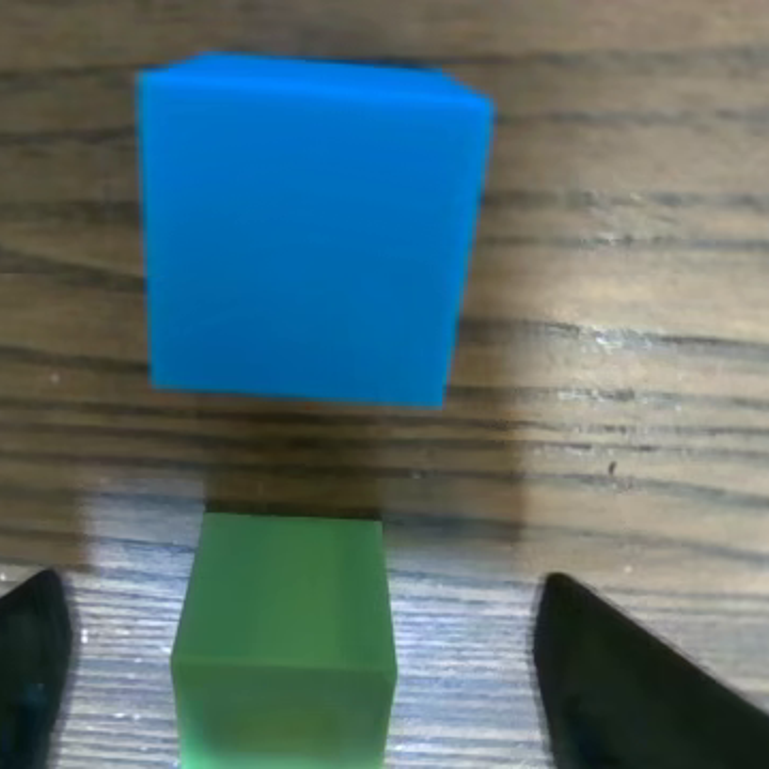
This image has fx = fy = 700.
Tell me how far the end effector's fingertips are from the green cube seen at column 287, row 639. Something like 1.7 centimeters.
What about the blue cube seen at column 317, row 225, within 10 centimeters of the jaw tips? Yep.
